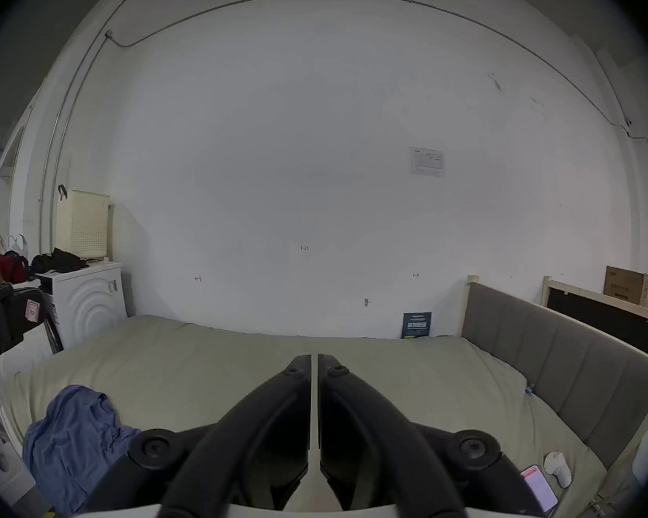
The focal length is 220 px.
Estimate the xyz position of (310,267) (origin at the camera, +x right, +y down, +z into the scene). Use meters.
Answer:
(-0.072, 0.046, 1.171)

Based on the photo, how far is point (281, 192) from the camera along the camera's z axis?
44.85 inches

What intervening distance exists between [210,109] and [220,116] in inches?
4.39

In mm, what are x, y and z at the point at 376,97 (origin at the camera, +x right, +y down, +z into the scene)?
(321, -951, 1080)

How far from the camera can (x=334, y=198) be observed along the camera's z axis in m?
1.138

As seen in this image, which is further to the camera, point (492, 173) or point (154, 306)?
point (154, 306)

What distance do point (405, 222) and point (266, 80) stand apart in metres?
1.208

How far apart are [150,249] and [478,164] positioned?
2.158m

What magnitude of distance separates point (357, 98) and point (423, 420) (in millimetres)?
1524

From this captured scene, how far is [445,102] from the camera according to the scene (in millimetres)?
1060

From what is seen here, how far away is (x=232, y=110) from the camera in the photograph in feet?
3.588

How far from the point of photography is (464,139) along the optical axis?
1.079m

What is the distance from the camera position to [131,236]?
117.8cm

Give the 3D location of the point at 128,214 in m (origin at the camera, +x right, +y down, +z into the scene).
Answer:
(-1.383, -0.325, 1.165)

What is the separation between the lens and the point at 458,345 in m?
0.945

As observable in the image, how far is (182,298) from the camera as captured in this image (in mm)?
1203

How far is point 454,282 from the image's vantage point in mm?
1157

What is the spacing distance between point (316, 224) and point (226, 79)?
1.179 m

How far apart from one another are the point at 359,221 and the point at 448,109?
96.4 centimetres
